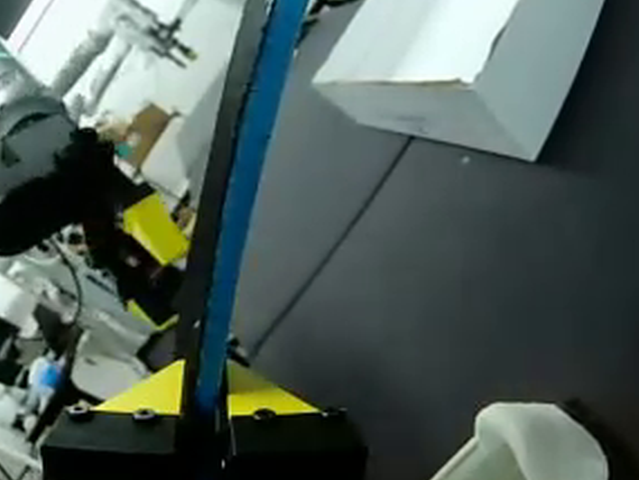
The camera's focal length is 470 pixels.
The insole seen at 258,95 is how far from the camera?
=> 0.075 m
Next: depth of the spot at pixel 362,232 minus depth of the spot at pixel 149,431.
=> 0.488 m
Give me the range from the camera to the spot at pixel 559,120.
=> 0.380 m
At what distance from the camera does the spot at pixel 346,162 appear?
=> 0.696 m
Which object has the greater depth, the spot at pixel 528,16 or the spot at pixel 5,438?
=> the spot at pixel 5,438
From this vantage point, how far off is the spot at pixel 467,308?
=> 0.377 m
Length of the straight line joining the insole seen at 258,95 and the spot at pixel 467,308?
=> 0.339 m
